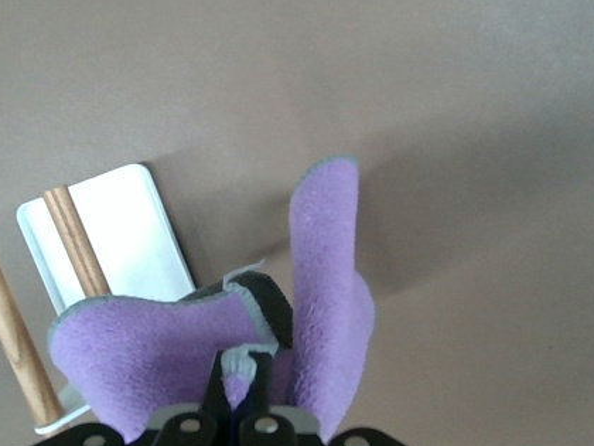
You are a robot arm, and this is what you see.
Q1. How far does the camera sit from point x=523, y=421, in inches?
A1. around 17.2 inches

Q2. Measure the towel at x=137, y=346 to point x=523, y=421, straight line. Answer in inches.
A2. around 14.4 inches

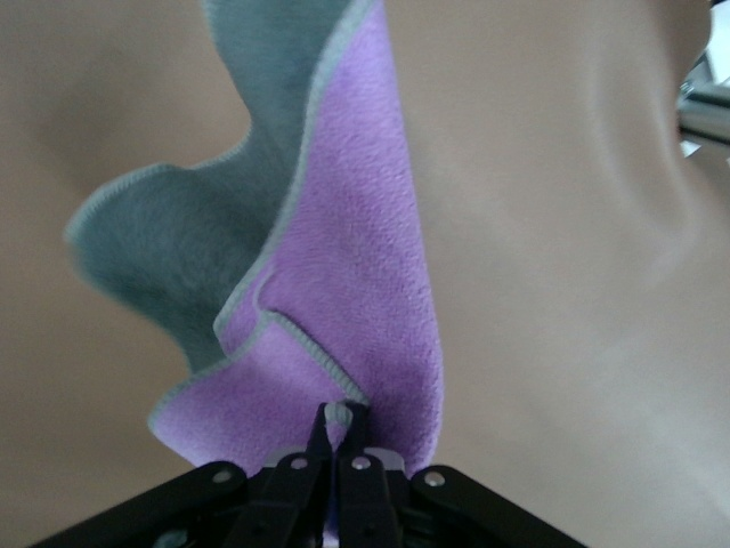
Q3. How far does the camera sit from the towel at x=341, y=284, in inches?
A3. around 9.3 inches

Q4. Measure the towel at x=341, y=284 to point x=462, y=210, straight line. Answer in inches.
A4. around 8.4 inches

